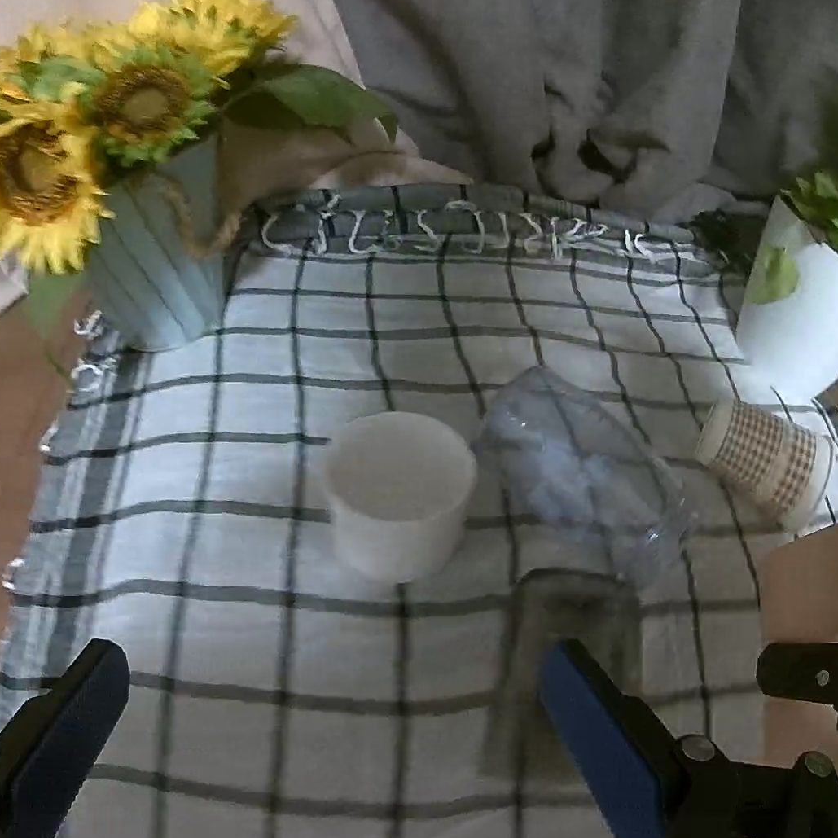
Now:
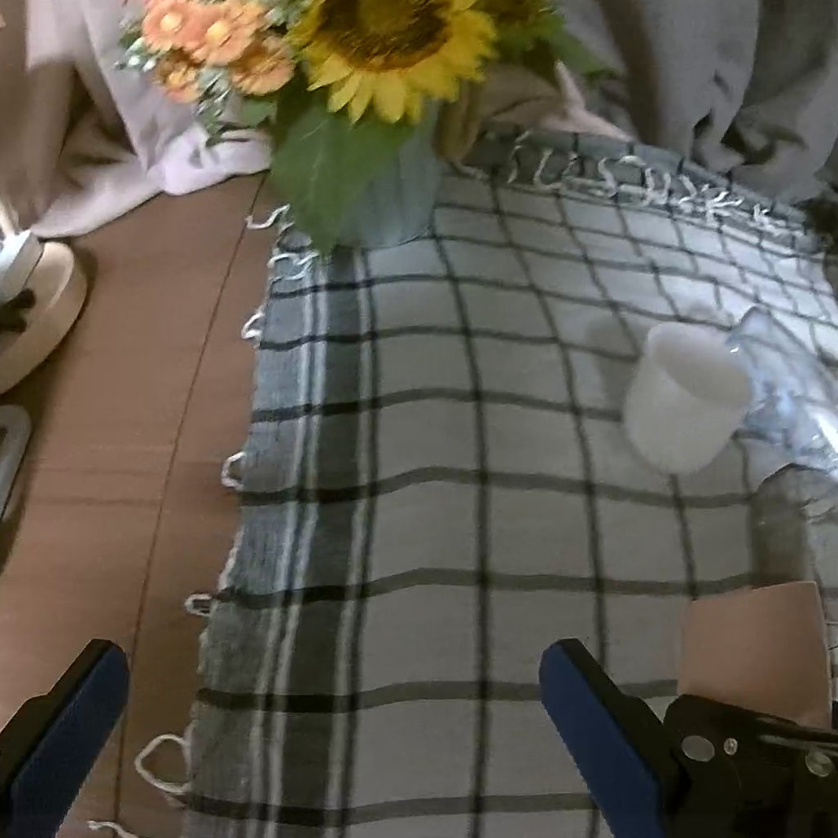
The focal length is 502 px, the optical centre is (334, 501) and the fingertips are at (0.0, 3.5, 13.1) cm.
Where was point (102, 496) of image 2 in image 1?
out of view
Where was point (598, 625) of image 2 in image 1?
[277, 740]
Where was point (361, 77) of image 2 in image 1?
[35, 234]
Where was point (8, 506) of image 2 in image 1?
out of view
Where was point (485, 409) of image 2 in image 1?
[201, 520]
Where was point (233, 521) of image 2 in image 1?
[6, 617]
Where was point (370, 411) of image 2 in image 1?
[108, 524]
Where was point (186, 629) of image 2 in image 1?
out of view
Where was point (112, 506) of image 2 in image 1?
out of view
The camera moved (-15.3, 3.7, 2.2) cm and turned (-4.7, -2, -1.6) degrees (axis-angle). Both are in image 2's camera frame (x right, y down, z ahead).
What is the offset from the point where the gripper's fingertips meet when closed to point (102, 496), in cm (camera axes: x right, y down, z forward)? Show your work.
Same point in image 1: out of view, so can't triangulate
Depth by eye ~ 28.0 cm
Right of the camera ~ -14.0 cm
Down from the camera ~ -0.3 cm
From the fingertips = (right, down, depth) - fingertips = (-14.0, -0.3, 28.0) - (0.0, 3.5, 13.1) = (-14.0, -3.8, 14.9) cm
If I closed now, would that point be between the fingertips? no
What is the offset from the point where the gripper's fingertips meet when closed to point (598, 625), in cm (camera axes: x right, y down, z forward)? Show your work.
Same point in image 1: (277, 740)
Lens distortion: too large to triangulate
Depth by eye ~ 21.5 cm
Right of the camera ~ 12.9 cm
Down from the camera ~ 6.1 cm
From the fingertips = (right, down, depth) - fingertips = (12.9, 6.1, 21.5) - (0.0, 3.5, 13.1) = (12.9, 2.6, 8.4) cm
If I closed now, would that point be between the fingertips? no
